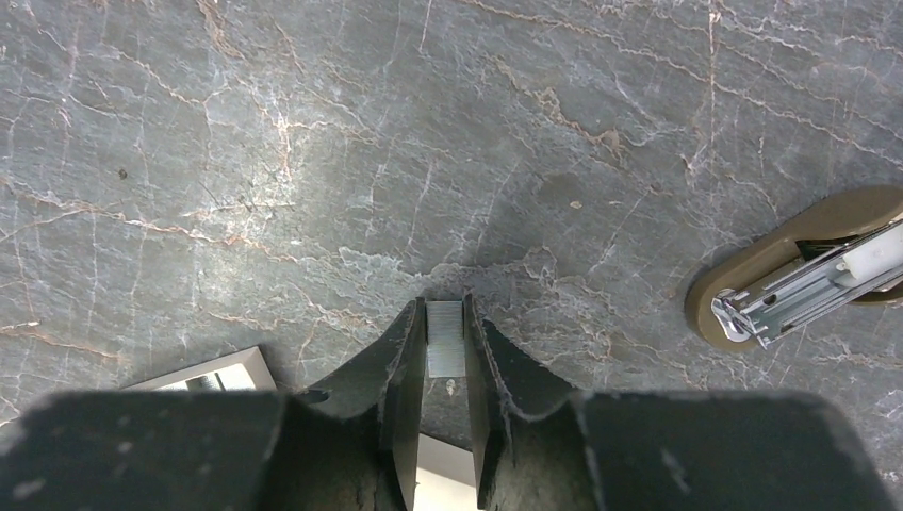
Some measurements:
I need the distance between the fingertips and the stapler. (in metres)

0.114

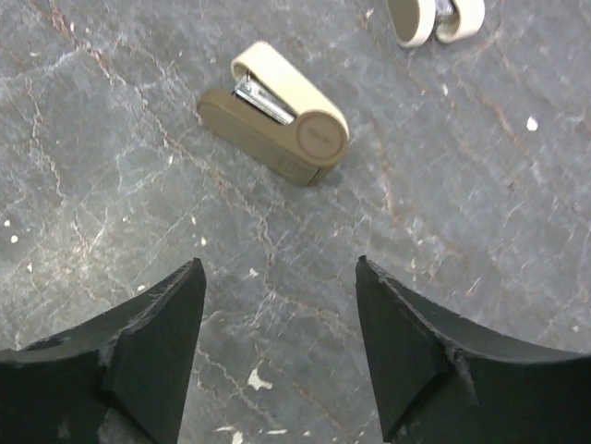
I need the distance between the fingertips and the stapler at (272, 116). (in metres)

0.069

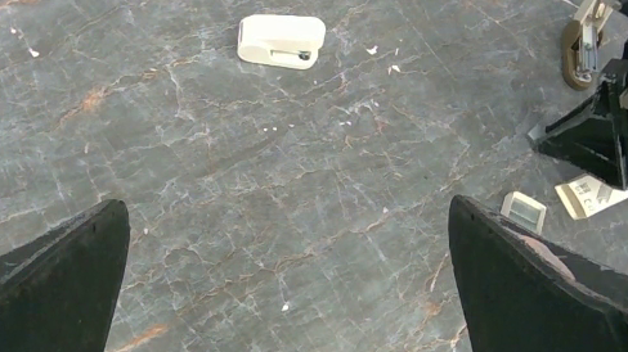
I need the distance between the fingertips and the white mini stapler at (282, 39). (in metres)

0.291

